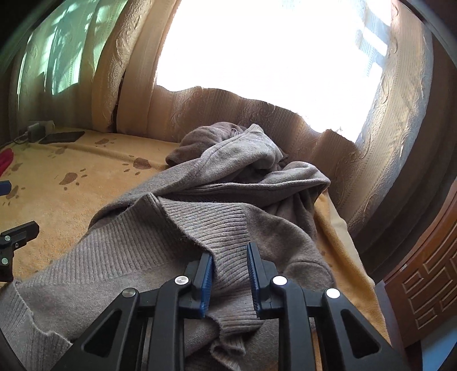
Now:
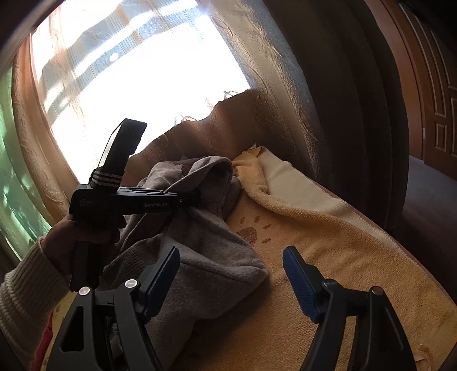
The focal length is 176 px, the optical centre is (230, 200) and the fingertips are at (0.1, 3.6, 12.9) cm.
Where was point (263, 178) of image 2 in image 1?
[329, 220]
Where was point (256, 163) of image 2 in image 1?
[327, 203]
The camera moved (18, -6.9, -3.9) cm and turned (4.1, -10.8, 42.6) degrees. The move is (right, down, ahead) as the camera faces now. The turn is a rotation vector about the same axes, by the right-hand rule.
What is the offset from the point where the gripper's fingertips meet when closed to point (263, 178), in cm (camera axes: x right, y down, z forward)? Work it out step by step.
Match in image 1: (329, 220)
Lens distortion: too large to triangulate
Depth by eye: about 31.0 cm
Right of the camera = (x - centre x) * depth / focal length = (263 - 230) * 31.0 / 176 = 5.8 cm
Down from the camera = (y - centre y) * depth / focal length = (178 - 200) * 31.0 / 176 = -3.9 cm
From the fingertips = (right, down, depth) - fingertips = (5.8, -3.9, 31.0) - (0.1, 3.6, 12.9) = (5.7, -7.5, 18.1) cm
Between the fingers? no
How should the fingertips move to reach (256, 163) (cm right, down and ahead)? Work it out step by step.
Match in image 1: (327, 203)
Lens distortion: too large to triangulate
Depth by eye: about 35.4 cm
Right of the camera: about 5.3 cm
Down from the camera: about -7.6 cm
From the fingertips = (right, down, depth) - fingertips = (5.3, -7.6, 35.4) - (0.1, 3.6, 12.9) = (5.2, -11.2, 22.5) cm
Between the fingers? no
